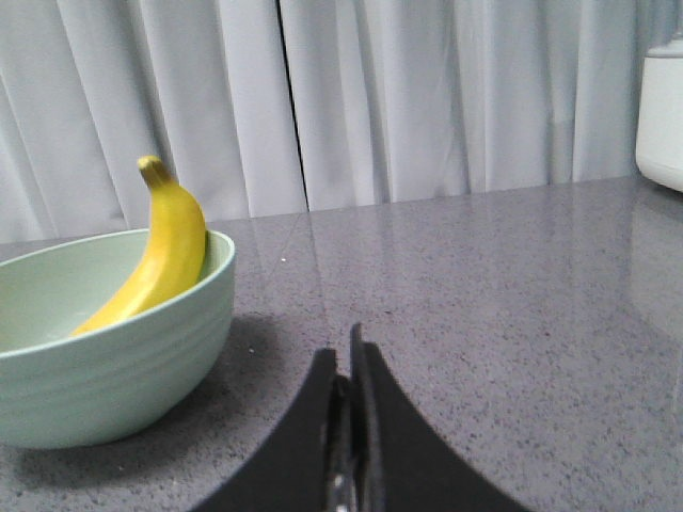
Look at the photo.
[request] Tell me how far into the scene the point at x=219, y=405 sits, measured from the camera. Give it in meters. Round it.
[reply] The camera is 0.35 meters from the point at x=219, y=405.
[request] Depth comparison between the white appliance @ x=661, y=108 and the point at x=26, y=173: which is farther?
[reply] The point at x=26, y=173 lies farther out.
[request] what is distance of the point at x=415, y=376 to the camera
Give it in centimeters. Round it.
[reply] Depth: 35 centimeters.
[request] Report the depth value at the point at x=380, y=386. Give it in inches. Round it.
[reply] Close to 4 inches.
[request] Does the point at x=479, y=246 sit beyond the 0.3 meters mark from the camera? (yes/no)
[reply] yes
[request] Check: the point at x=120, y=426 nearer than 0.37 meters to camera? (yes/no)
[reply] yes
